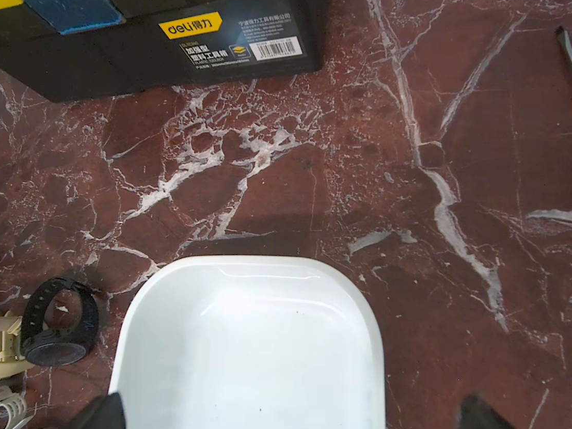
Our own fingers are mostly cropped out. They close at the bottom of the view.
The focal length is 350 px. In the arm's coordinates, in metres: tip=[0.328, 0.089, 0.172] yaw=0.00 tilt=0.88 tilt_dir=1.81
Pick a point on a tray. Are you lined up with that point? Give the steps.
Tray: at (252, 318)
Going straight down, the gripper lands at: (347, 386)
Gap right in the picture: about -0.068 m
Gap up in the picture: about 0.042 m
Picture right, in the arm's axes = (cos(yaw), sin(yaw)) = (cos(0.00), sin(0.00)) = (1.000, 0.000)
Picture up, in the arm's axes = (-sin(yaw), cos(yaw)) = (0.000, 1.000)
Move = gap right * picture right + gap up * picture up = -0.068 * (1.000, 0.000) + 0.042 * (0.000, 1.000) = (-0.068, 0.042) m
New position = tip + move = (0.328, 0.089) + (-0.068, 0.042) = (0.260, 0.131) m
Distance to move = sqrt((-0.068)^2 + 0.042^2) = 0.080 m
Lined up (within 0.02 m)? 0.080 >= 0.02, so no
